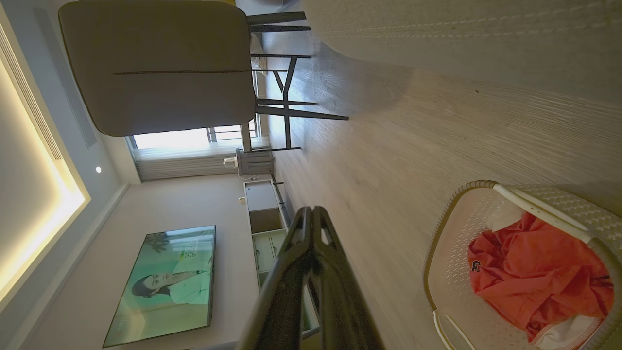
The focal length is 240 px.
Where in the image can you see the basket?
(449,228)

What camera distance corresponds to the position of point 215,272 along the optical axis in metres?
2.32

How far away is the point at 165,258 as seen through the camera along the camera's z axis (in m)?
2.40

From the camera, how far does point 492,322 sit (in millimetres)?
425

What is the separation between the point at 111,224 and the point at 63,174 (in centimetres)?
77.3

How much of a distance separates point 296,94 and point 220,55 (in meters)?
1.22

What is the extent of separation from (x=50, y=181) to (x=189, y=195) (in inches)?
58.59

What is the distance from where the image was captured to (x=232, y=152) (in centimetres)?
390.3

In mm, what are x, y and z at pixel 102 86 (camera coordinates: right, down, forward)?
(-630, -264, 705)

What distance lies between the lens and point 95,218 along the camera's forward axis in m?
3.00

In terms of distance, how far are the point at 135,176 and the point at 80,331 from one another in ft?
7.77

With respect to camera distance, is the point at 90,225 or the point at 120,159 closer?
the point at 90,225

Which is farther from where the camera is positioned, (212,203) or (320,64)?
(212,203)

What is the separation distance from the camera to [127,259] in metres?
2.48

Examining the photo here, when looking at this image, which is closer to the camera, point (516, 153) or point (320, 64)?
point (516, 153)

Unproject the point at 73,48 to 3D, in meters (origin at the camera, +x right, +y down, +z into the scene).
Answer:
(-0.668, -0.354, 0.642)

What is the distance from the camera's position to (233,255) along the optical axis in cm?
251.1

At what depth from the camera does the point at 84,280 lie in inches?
88.89
